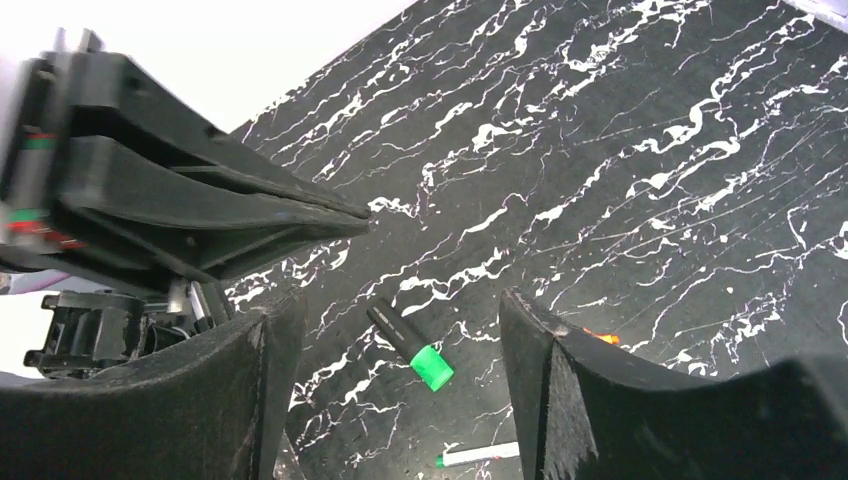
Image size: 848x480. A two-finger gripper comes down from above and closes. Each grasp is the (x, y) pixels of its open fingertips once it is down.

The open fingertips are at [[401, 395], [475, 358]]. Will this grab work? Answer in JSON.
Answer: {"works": true}

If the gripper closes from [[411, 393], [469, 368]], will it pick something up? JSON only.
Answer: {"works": true}

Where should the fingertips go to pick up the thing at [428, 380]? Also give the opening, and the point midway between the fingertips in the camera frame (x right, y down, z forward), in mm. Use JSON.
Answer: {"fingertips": [[402, 394], [455, 334]], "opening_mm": 75, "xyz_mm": [4, 114, 411]}

